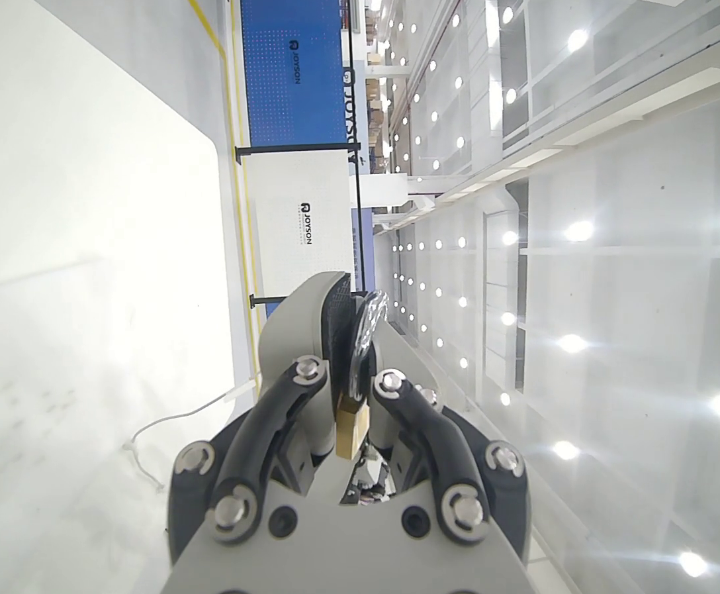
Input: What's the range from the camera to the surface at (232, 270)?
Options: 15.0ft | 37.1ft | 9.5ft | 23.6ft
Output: 9.5ft
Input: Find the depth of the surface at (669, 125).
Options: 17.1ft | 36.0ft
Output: 17.1ft
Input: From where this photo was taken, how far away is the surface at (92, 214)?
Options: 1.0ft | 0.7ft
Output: 1.0ft
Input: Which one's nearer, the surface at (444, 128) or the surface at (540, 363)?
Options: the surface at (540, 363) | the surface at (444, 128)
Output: the surface at (540, 363)
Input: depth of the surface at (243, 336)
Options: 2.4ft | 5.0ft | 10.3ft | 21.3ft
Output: 10.3ft
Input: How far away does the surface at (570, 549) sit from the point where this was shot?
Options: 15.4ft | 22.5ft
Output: 22.5ft
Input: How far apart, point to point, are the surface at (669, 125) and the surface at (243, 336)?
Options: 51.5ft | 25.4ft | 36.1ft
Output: 25.4ft
